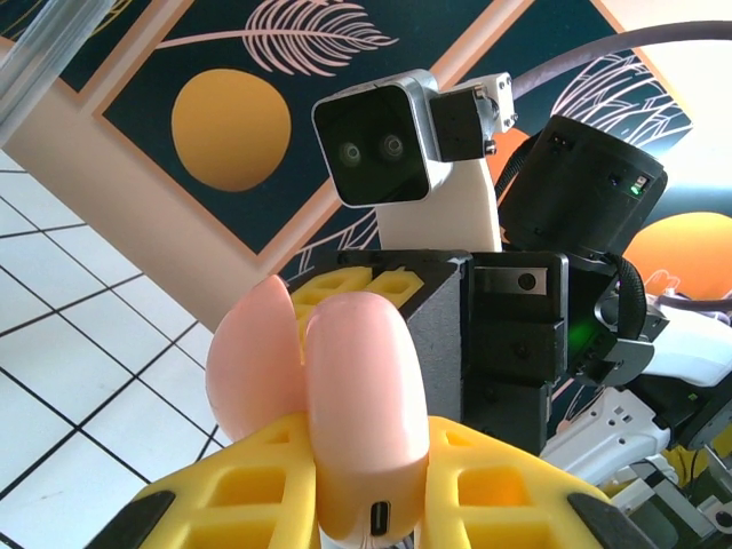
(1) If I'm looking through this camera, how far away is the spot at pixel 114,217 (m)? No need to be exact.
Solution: 0.69 m
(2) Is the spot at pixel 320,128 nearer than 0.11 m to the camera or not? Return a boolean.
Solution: False
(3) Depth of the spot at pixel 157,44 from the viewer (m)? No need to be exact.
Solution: 0.65 m
